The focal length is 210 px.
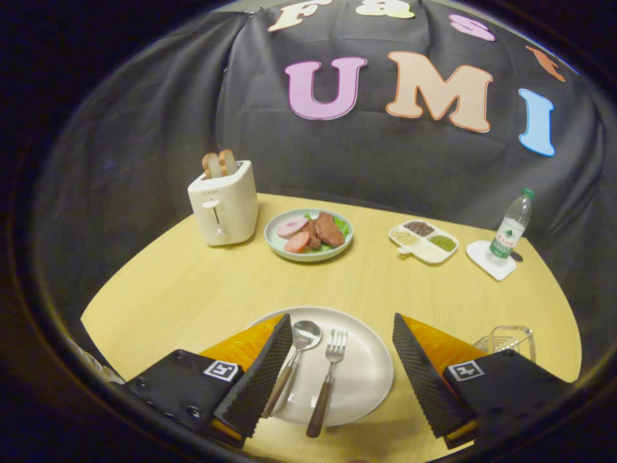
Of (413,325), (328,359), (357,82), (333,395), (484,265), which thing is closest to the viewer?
(413,325)

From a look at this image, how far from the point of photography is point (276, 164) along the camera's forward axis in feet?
2.666

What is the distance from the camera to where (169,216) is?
2.629 feet

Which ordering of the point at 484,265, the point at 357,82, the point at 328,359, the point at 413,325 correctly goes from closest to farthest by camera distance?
the point at 413,325 → the point at 328,359 → the point at 484,265 → the point at 357,82

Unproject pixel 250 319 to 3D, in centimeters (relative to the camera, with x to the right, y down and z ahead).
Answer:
(-10.3, 16.4, 31.3)

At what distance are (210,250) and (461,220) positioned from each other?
815 millimetres

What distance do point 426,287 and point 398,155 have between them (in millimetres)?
501

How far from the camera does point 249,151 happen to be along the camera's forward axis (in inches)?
32.42

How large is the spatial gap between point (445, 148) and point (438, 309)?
0.571 m

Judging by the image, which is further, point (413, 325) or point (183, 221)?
point (183, 221)

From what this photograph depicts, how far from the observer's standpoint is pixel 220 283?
38.9 centimetres

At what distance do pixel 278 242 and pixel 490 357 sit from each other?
48.1 cm

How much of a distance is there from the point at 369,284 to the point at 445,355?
1.033ft

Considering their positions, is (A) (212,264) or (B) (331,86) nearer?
(A) (212,264)

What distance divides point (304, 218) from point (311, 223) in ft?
0.160

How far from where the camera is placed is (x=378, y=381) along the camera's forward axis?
0.622 feet

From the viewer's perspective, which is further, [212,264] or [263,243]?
[263,243]

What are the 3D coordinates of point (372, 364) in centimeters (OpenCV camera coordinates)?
(7.5, 20.4, 21.9)

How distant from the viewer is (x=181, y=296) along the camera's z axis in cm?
35.4

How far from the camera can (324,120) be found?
0.644m

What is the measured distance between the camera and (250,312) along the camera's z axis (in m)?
0.327

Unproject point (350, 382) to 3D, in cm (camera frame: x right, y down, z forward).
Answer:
(4.1, 22.3, 20.0)

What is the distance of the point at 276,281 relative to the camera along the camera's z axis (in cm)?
39.3
